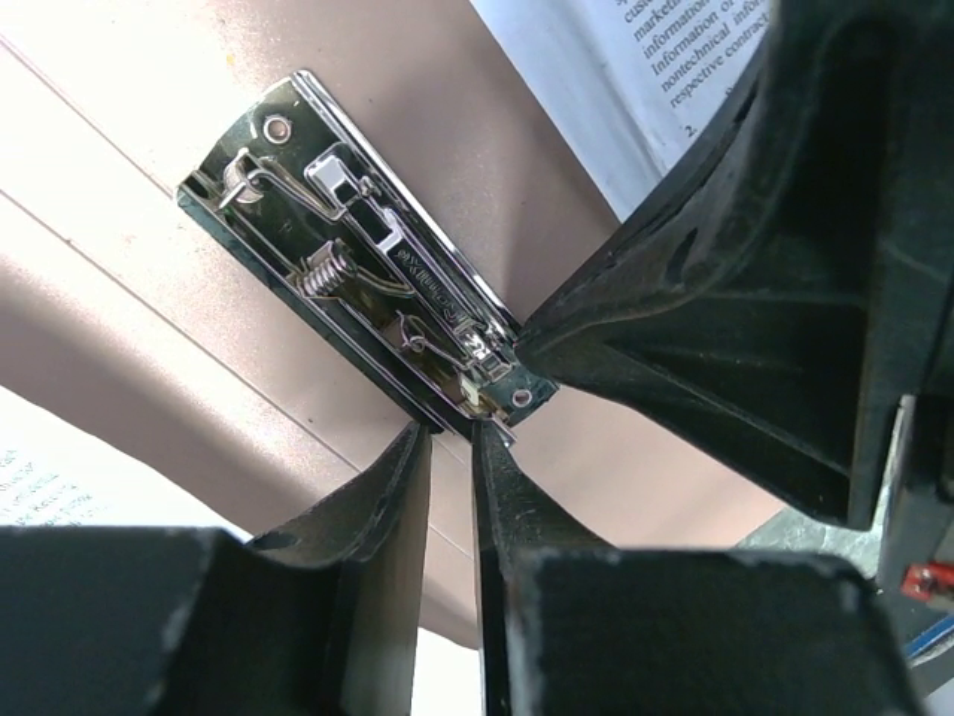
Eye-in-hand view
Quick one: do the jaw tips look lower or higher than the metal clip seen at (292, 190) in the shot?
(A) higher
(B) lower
(B) lower
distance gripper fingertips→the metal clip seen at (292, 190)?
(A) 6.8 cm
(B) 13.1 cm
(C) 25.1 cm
(A) 6.8 cm
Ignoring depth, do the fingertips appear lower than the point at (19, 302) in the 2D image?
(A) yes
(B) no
(A) yes
